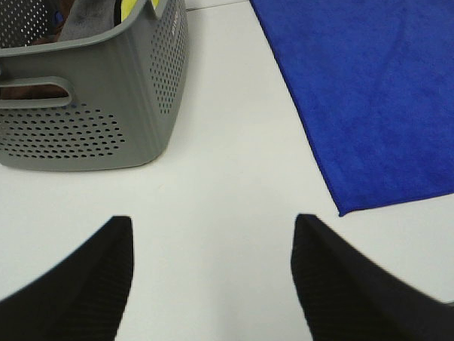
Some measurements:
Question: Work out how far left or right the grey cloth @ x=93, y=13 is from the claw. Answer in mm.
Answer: Left 145 mm.

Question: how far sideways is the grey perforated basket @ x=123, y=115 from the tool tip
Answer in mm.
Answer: Left 88 mm.

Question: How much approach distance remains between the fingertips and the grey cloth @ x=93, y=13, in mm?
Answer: Approx. 407 mm.

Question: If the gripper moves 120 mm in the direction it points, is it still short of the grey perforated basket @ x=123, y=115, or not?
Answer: Yes.

